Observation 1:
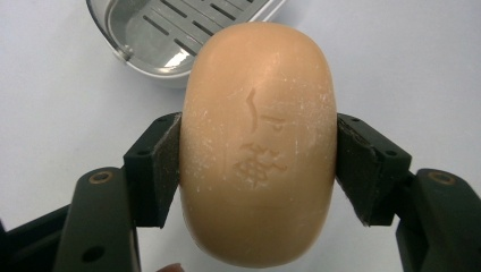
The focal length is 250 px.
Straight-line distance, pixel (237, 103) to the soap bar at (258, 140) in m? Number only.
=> 0.013
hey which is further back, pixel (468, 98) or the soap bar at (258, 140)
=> pixel (468, 98)
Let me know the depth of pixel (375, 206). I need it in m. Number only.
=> 0.075
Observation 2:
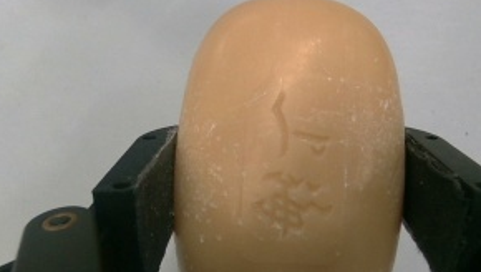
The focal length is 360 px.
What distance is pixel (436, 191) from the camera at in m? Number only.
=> 0.077
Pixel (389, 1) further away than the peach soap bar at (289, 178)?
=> Yep
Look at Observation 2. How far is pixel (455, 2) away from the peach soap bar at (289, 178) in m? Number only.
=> 0.167
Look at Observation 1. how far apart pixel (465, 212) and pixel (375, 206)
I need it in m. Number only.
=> 0.021
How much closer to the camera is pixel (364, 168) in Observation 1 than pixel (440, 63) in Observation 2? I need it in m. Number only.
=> 0.099
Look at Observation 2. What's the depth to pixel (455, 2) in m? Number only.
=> 0.182
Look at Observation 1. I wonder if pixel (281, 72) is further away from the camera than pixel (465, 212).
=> Yep
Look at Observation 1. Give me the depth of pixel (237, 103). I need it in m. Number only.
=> 0.076
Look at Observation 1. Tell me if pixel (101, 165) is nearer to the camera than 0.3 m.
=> Yep
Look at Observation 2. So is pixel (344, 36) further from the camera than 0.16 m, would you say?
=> Nope
